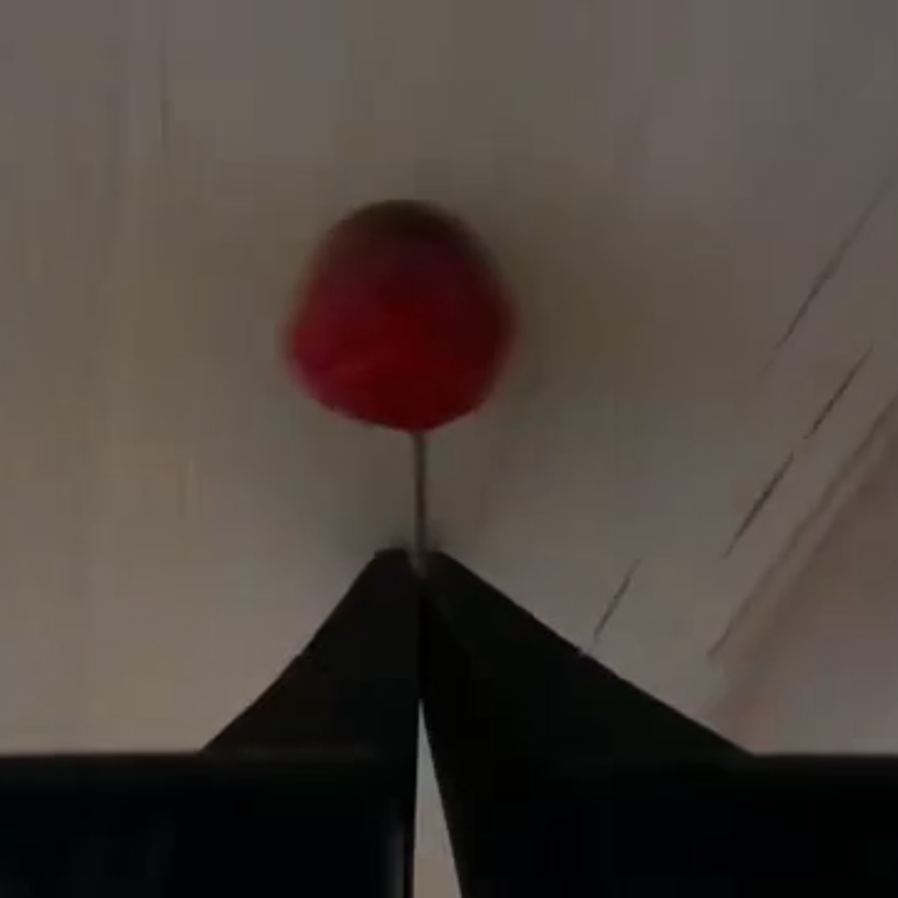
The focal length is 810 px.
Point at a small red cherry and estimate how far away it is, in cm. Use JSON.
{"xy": [397, 318], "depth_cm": 7.9}
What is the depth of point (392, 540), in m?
0.11
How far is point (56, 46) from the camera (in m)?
0.08
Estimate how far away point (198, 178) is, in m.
0.09
